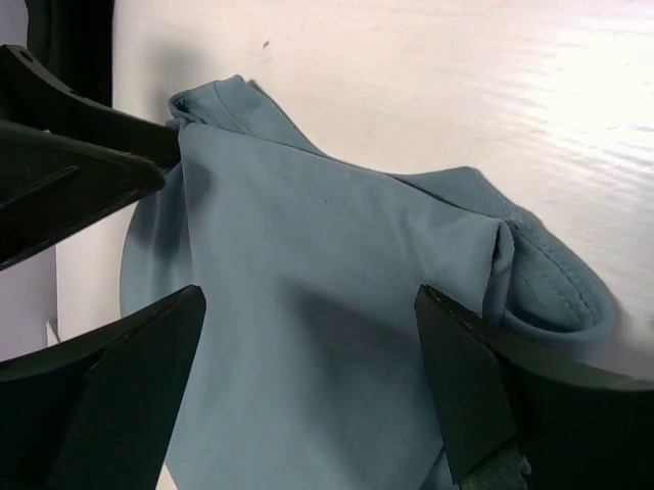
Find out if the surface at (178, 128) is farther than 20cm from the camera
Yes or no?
Yes.
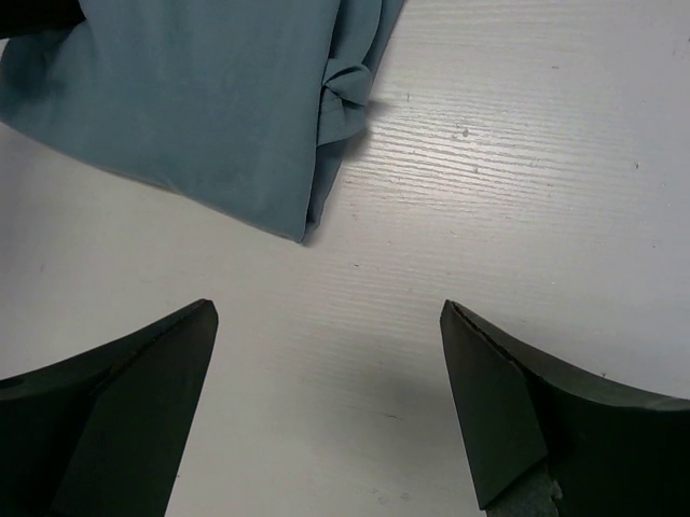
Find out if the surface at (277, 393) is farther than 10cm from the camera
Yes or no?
Yes.
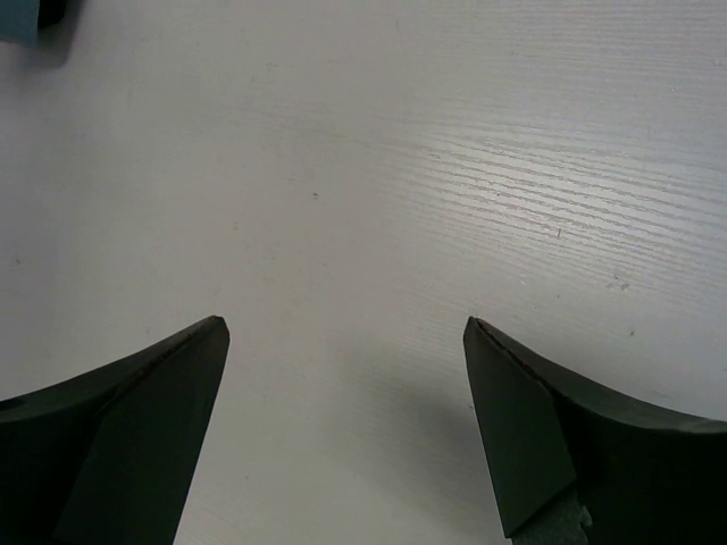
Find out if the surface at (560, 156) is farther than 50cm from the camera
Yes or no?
No.
